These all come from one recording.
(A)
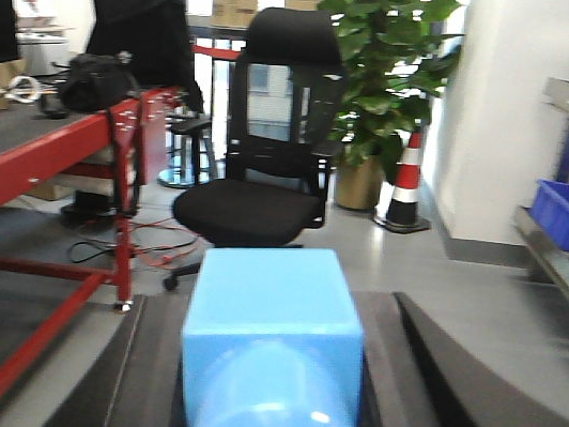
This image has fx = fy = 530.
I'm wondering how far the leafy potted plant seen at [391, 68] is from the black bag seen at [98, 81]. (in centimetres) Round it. From the black bag seen at [98, 81] to the leafy potted plant seen at [391, 68] it is 154cm.
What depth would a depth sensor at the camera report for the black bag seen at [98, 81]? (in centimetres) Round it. The camera is separated from the black bag seen at [98, 81] by 157cm.
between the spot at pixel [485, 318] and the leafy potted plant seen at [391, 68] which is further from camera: In this photo, of the spot at pixel [485, 318] and the leafy potted plant seen at [391, 68], the more distant one is the leafy potted plant seen at [391, 68].
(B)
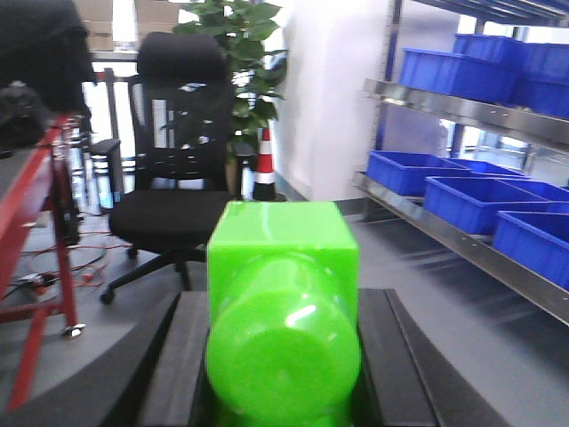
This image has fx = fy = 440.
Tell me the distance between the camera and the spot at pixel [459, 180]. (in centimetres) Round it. Seen from the camera, the spot at pixel [459, 180] lies at a depth of 211cm.
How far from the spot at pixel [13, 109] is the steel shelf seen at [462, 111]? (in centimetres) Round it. Straight-line distance, the steel shelf seen at [462, 111] to the spot at pixel [13, 109]: 157cm.
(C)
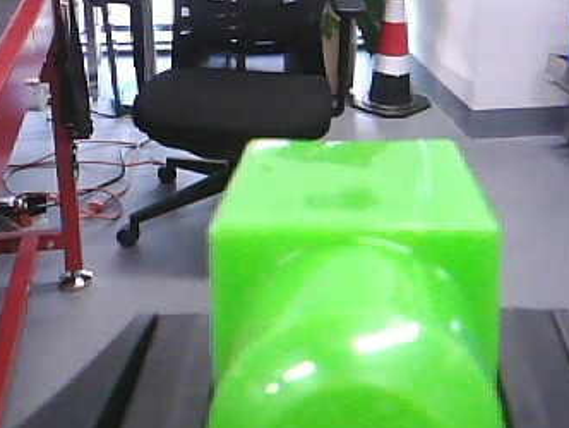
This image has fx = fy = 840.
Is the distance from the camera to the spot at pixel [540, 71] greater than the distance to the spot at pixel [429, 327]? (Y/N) Y
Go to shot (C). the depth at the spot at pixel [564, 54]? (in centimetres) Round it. Seen from the camera, the spot at pixel [564, 54] lies at a depth of 274cm.
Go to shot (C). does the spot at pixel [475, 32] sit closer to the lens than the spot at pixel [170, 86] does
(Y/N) N
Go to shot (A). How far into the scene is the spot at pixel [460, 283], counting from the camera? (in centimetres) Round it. The image puts the spot at pixel [460, 283] at a depth of 229cm.
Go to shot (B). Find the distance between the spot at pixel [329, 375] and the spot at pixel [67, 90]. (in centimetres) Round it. The distance from the spot at pixel [329, 375] to the spot at pixel [67, 90] is 192cm.
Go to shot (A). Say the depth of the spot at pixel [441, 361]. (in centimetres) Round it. The spot at pixel [441, 361] has a depth from the camera of 8cm.
